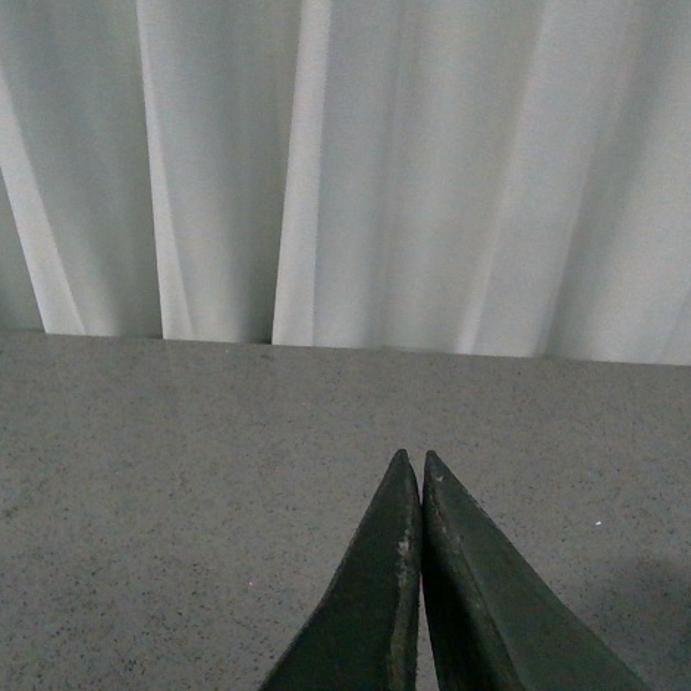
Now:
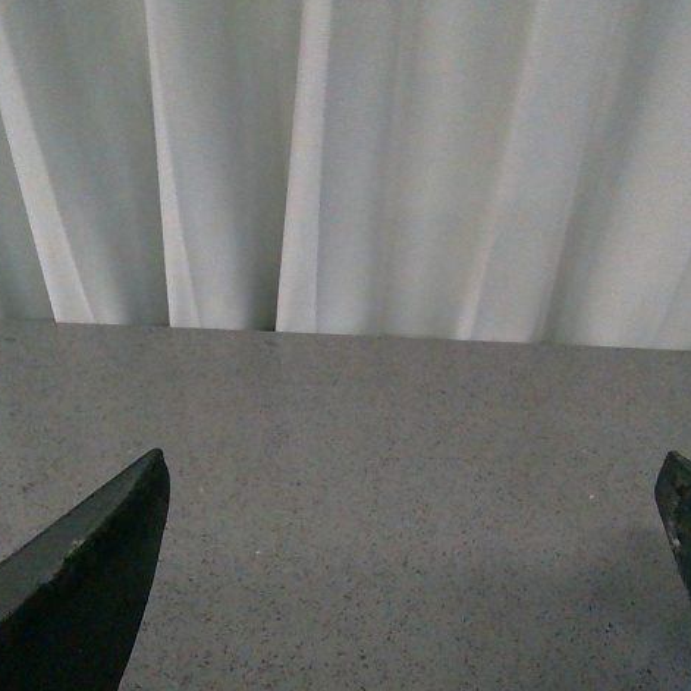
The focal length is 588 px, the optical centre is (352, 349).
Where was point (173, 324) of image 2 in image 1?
[166, 337]
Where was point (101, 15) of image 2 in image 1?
[92, 18]
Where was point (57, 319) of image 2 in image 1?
[47, 330]
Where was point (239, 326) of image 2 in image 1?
[235, 339]
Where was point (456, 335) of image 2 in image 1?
[458, 349]
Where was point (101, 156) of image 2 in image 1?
[92, 163]
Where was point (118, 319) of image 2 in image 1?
[109, 330]
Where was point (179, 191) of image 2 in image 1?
[172, 200]
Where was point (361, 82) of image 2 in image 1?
[362, 90]
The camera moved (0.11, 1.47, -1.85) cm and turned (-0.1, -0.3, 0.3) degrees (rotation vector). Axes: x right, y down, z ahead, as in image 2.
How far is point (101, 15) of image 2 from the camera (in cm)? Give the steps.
Match in image 1: (92, 18)
Lens distortion: small
Without the rotation = (92, 18) rotated by (0.1, 0.3, -0.3) degrees = (94, 19)
Shift in x = 94 - 101 = -7 px, too small to triangulate
Depth ≈ 52.5 cm
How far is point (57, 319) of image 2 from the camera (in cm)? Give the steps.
Match in image 1: (47, 330)
Lens distortion: small
Without the rotation = (47, 330) rotated by (0.1, 0.3, -0.3) degrees = (51, 331)
Shift in y = 331 - 319 = 12 px
Pixels from centre = 331 - 349 = -18 px
Depth = (focal length × move down - pixels from centre × move ahead) / shift = (588 × 1.47 - (-18) × (-1.85)) / 12 = (864.36 - 33.3) / 12 = 831.06 / 12 = 69.3 cm
